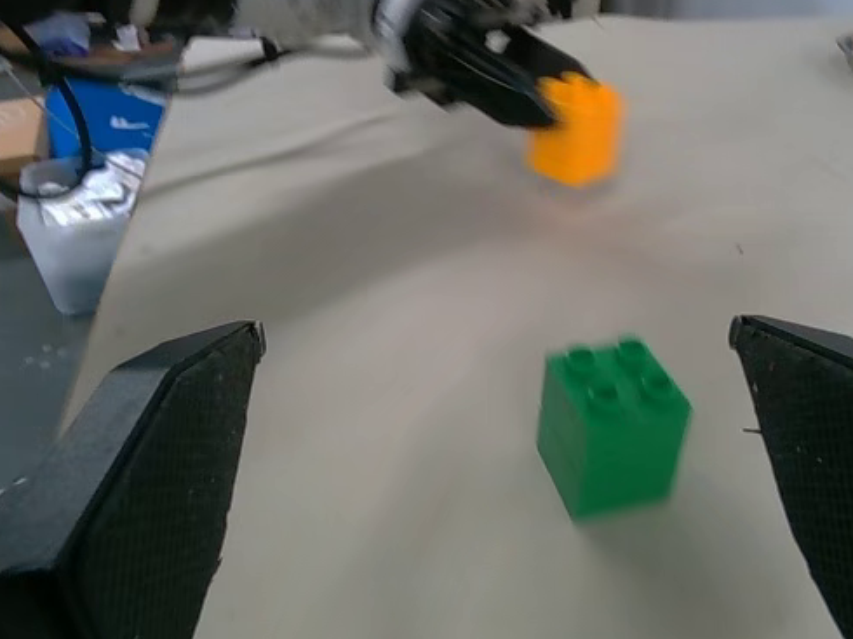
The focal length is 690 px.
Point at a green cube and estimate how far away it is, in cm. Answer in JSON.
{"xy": [613, 425], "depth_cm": 18.3}
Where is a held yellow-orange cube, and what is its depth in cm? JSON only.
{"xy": [577, 129], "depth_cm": 33.1}
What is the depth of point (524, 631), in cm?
17.3
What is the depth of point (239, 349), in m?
0.09
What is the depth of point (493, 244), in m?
0.33
